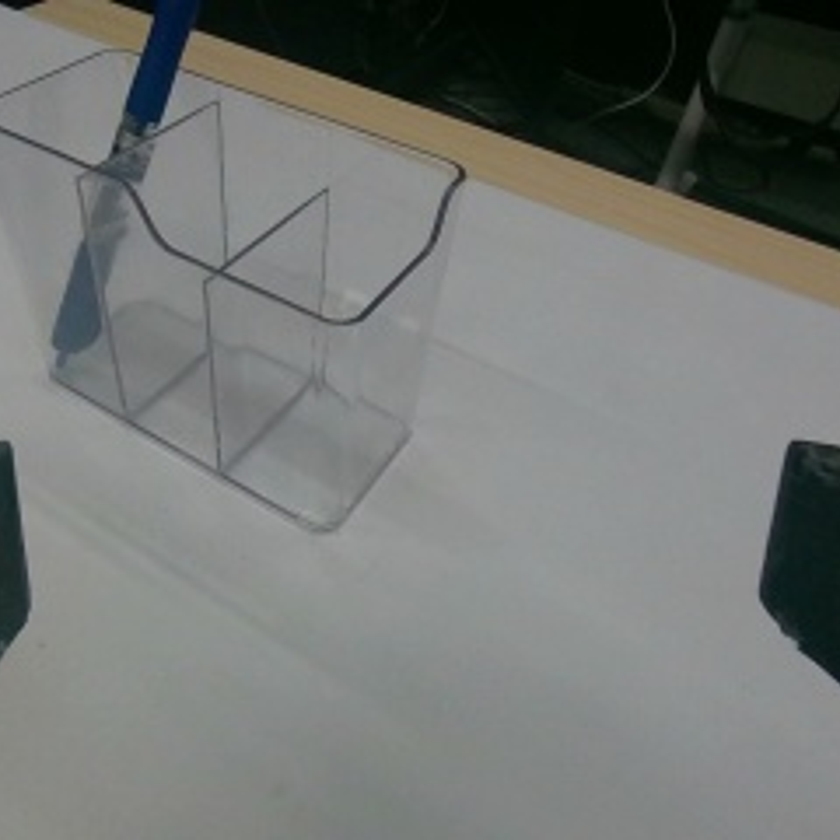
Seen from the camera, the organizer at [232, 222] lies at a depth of 25.1 cm.
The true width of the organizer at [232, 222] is 13.1 cm.
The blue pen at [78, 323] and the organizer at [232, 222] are 6.0 cm apart.
